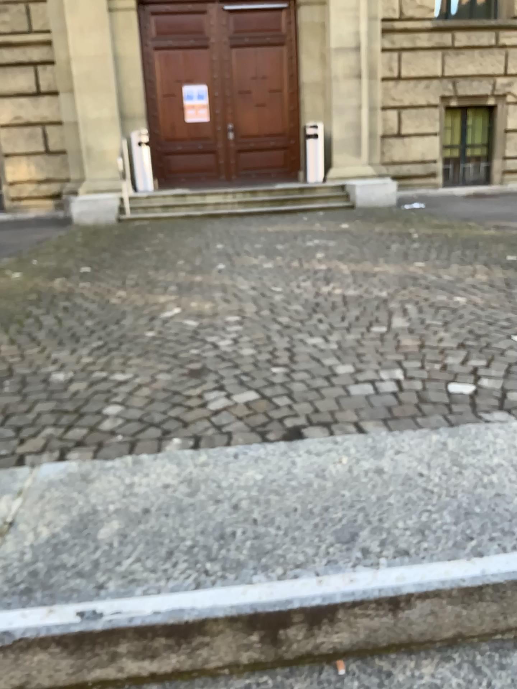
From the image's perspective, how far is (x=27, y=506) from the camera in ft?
5.10

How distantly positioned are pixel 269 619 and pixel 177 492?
0.49m

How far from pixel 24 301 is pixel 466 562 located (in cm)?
362

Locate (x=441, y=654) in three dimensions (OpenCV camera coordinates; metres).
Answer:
(0.38, 0.65, 1.20)

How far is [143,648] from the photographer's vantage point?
3.83ft

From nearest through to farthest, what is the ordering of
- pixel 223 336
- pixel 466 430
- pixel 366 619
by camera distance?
pixel 366 619
pixel 466 430
pixel 223 336

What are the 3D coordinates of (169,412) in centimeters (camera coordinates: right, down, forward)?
(-32, 27, 210)

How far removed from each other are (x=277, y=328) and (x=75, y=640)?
82.0 inches

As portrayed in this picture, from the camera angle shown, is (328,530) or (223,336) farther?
(223,336)

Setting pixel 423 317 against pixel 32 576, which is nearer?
pixel 32 576

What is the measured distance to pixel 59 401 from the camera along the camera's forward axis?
228 cm

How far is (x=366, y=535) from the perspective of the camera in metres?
1.35

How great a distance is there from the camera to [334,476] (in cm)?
162

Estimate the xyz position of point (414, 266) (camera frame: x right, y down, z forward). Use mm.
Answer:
(1201, -538, 4438)

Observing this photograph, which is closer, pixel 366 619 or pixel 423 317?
pixel 366 619

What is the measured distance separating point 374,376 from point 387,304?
3.93ft

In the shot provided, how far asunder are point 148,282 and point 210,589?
3391 mm

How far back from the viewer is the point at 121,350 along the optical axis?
2873mm

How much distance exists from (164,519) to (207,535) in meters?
0.14

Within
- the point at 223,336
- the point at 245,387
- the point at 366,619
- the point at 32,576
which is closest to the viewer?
the point at 366,619

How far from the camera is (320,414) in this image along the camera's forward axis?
203 cm

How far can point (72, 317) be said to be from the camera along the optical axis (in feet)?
11.7

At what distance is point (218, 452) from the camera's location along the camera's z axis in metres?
1.80
